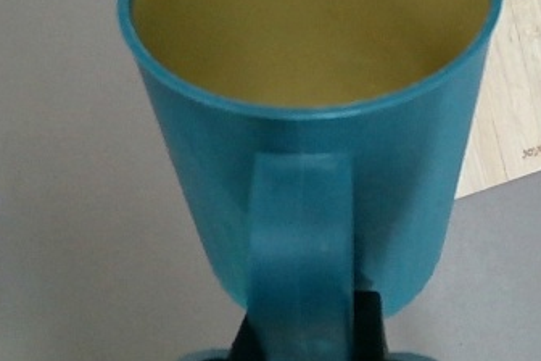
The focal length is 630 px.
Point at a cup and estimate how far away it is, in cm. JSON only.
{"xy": [306, 26], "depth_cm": 17.8}
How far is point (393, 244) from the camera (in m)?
0.139
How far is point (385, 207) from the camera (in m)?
0.127
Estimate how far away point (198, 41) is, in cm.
15.9
